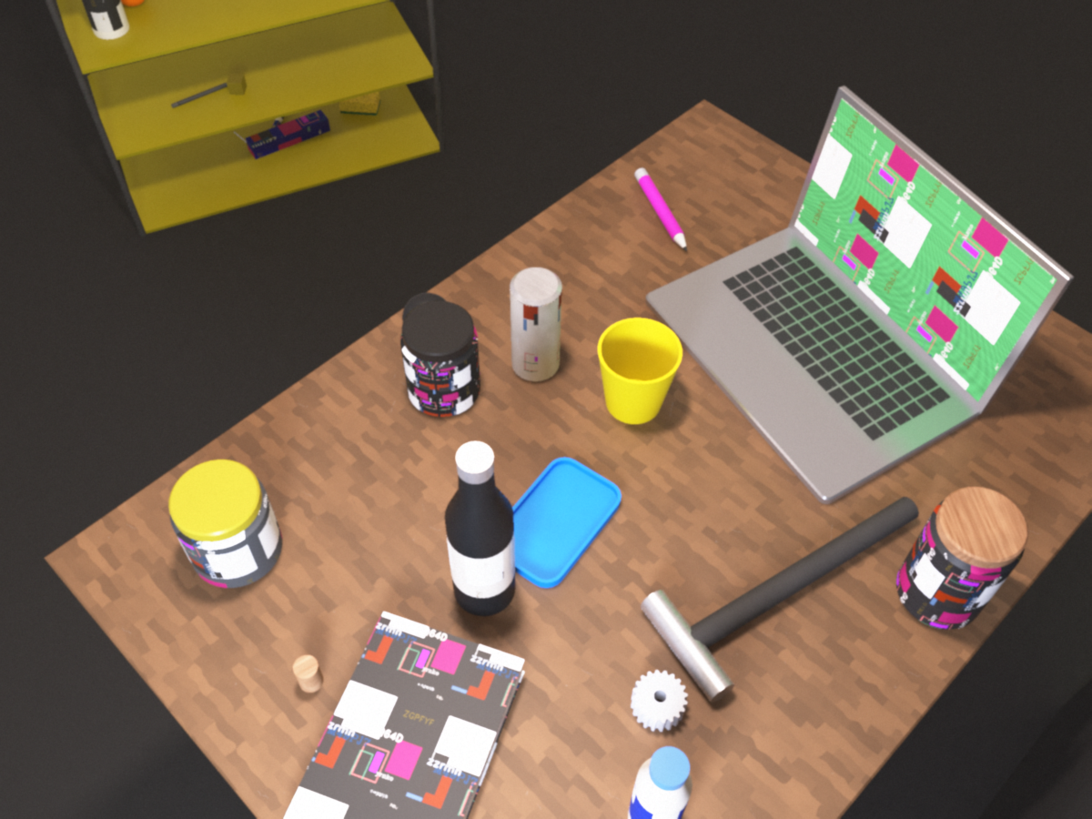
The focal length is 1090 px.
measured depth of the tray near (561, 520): 110.3 centimeters
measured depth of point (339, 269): 225.5 centimeters
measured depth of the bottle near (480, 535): 92.5 centimeters
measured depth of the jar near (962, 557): 94.3 centimeters
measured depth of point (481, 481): 87.8 centimeters
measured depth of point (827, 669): 101.7 centimeters
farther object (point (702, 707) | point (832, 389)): point (832, 389)
